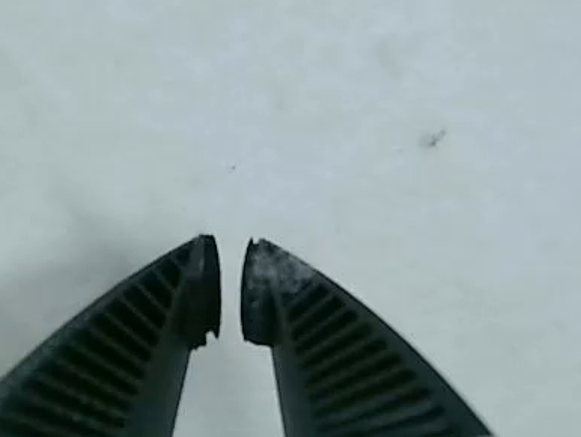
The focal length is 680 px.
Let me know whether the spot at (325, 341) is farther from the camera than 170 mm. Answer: No.
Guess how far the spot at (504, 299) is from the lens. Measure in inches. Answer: Roughly 7.4 in.
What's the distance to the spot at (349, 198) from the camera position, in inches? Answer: Roughly 6.7 in.
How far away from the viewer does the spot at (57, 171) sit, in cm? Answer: Roughly 15.0 cm.
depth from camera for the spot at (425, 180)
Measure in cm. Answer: Roughly 18.0 cm.
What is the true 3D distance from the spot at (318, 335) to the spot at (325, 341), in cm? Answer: Roughly 0.2 cm.
